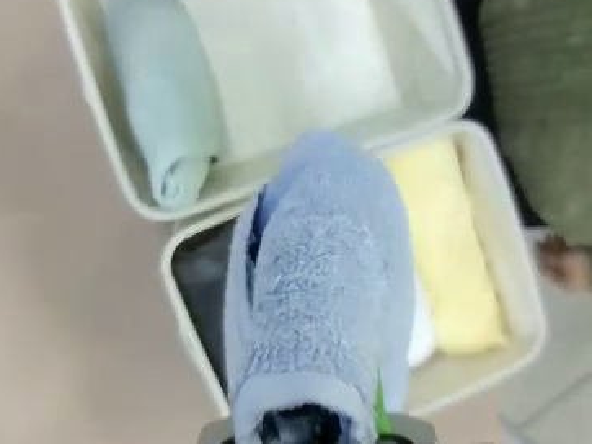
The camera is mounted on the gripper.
Input: If I'm looking through this camera, how far away is the point at (116, 162)? Use a full sentence.
Output: The depth of the point at (116, 162) is 40.6 centimeters.
Input: Give the depth of the point at (258, 53) relative to the camera. Use a full sentence.
Output: From the lens, the point at (258, 53) is about 54.3 centimeters away.
Input: depth of the point at (136, 199)
Use a full sentence.
Output: From where the picture was taken, the point at (136, 199) is about 41.2 centimeters away.
Input: Which is the more faraway one, the point at (163, 26) or the point at (17, 389)? Use a full sentence.
Output: Between the point at (163, 26) and the point at (17, 389), the object deeper in the scene is the point at (17, 389).
Input: Depth of the point at (441, 74) from the viewer? Use a full sentence.
Output: Along the camera's viewing axis, the point at (441, 74) is 47.5 centimeters out.
Input: Depth reading at the point at (247, 180)? Use a full sentence.
Output: The camera sees the point at (247, 180) at a depth of 45.4 centimeters.
Input: Now find how far the point at (116, 162) is from the point at (136, 199). Use a full sentence.
Output: The straight-line distance between the point at (136, 199) and the point at (116, 162) is 3.0 centimeters.
Input: What's the 3D distance the point at (247, 180) to the point at (258, 53)? Use a full sentence.
Output: Between the point at (247, 180) and the point at (258, 53), the distance is 15.5 centimeters.
